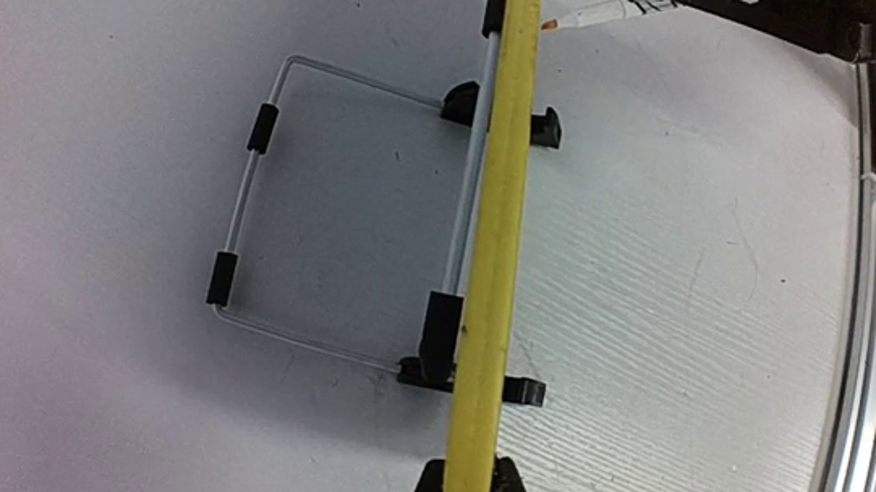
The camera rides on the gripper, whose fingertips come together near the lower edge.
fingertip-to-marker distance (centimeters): 19.4
